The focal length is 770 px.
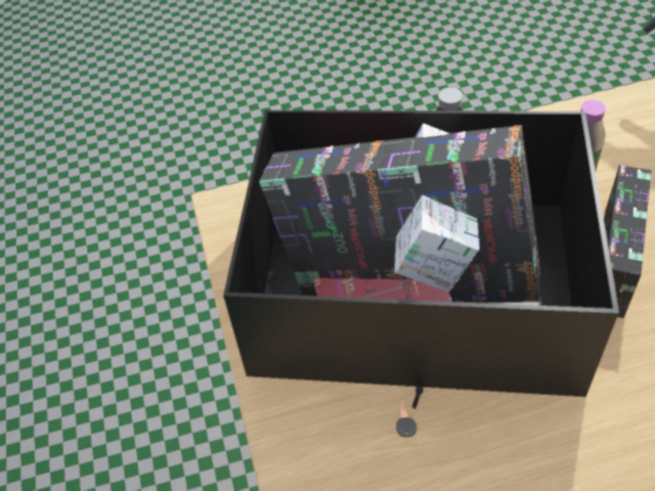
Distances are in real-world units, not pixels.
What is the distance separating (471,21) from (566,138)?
1830mm

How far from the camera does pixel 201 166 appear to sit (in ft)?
7.653

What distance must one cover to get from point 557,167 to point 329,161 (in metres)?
0.346

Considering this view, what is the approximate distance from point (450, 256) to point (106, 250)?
153.1cm

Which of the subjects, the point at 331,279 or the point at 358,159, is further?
the point at 331,279

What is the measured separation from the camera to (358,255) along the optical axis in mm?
907

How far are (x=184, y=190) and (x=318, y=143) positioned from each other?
1297 mm

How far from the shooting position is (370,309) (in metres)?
0.812

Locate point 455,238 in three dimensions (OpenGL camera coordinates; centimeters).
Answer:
(13.0, 0.7, -79.5)

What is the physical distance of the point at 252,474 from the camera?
1696 mm

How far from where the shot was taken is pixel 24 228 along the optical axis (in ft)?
7.273

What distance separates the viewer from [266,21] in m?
2.790

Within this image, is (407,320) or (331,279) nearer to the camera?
(407,320)

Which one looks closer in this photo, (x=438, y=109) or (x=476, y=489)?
(x=476, y=489)

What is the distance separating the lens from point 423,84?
250.3 cm

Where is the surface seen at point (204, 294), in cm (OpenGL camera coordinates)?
(-32.4, -12.8, -202.1)

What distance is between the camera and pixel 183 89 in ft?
8.452
